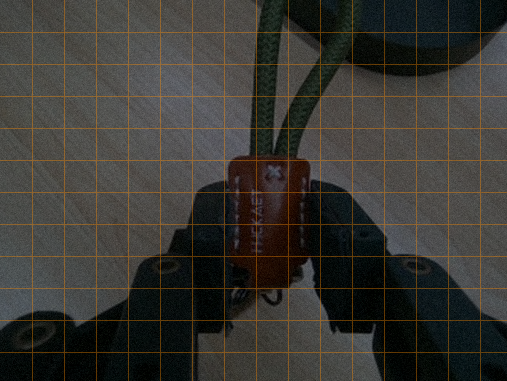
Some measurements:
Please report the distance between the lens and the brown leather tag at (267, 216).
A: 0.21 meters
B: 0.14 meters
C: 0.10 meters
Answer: C
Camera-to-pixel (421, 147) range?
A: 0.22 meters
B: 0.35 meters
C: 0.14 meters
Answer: A
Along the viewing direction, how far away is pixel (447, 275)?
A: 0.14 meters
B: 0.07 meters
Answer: B
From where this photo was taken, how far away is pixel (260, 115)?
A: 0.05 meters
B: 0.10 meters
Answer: B
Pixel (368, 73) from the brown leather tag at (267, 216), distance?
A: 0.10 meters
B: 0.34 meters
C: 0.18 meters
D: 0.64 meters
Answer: C
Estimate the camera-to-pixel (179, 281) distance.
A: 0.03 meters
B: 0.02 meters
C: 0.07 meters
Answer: C
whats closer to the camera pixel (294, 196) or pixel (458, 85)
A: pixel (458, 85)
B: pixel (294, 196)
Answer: B
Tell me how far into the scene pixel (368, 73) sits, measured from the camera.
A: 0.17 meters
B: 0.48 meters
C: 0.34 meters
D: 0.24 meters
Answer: D
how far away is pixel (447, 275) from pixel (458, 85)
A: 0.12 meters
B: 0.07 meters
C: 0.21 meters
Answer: C
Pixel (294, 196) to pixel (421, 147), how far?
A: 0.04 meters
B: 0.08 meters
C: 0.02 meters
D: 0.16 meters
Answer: D
